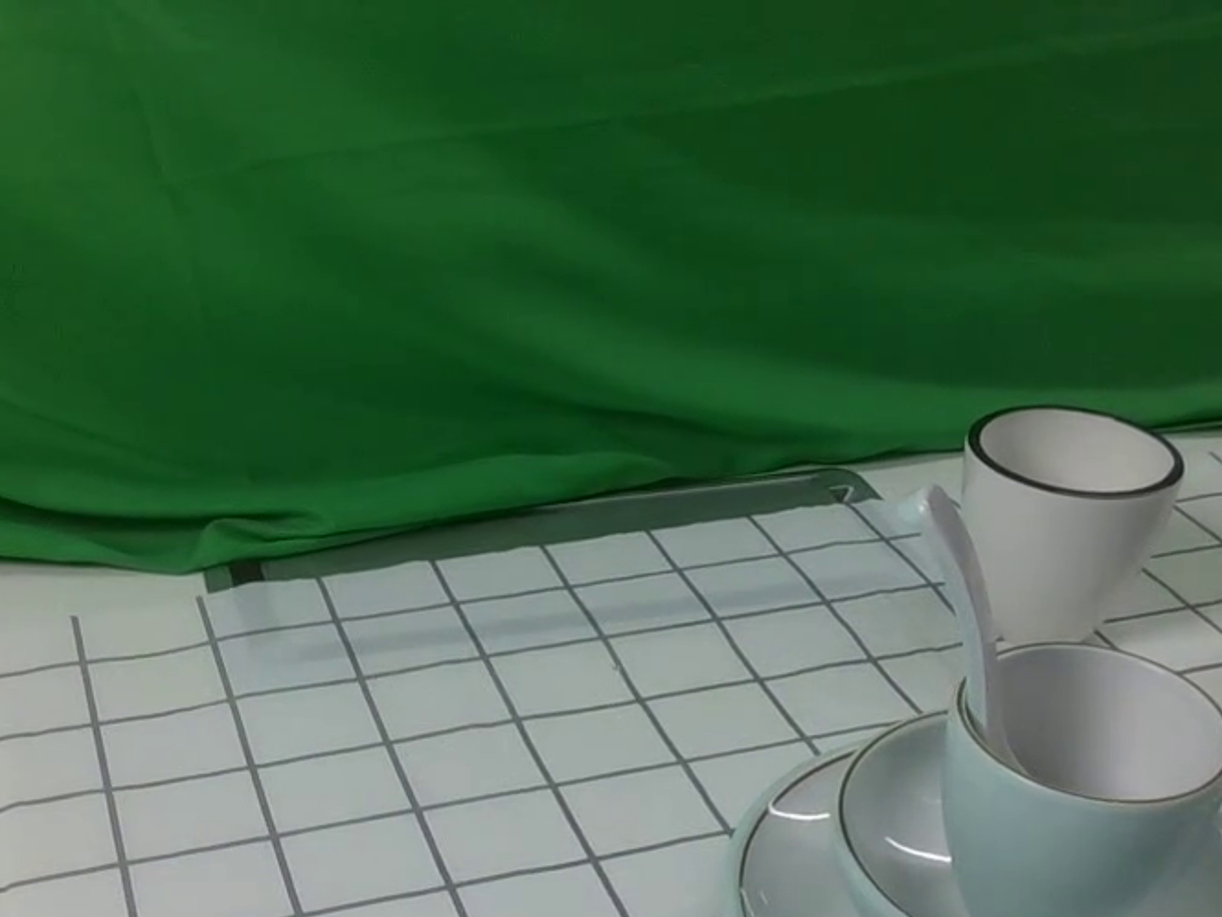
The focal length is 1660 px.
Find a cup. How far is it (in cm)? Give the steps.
Pixel: (1079, 824)
Edges: (943, 776), (1209, 843)
Size in pixels = √((1209 − 943)² + (843 − 776)²) = 274 px
True size ≈ 6.9 cm
Distance = focal length × true size ÷ size in pixels = 1660 × 6.9 ÷ 274 = 41.8 cm
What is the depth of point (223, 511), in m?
0.677
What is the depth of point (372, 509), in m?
0.688
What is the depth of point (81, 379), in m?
0.651
